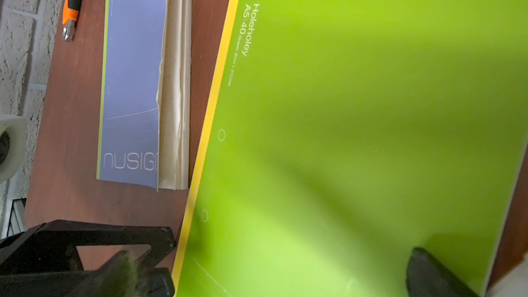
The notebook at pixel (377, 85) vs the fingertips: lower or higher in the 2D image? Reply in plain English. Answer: The notebook at pixel (377, 85) is higher in the 2D image.
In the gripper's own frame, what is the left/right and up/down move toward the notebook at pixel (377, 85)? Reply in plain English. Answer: The in-plane displacement from the gripper axis to the notebook at pixel (377, 85) amounts to 4.2 centimeters to the right and 4.5 centimeters up.
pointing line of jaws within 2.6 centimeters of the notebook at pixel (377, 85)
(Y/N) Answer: N
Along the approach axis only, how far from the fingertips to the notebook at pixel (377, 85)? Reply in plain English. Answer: Depth-wise, along the approach, the notebook at pixel (377, 85) lies in front of the fingers by 4.3 centimeters.
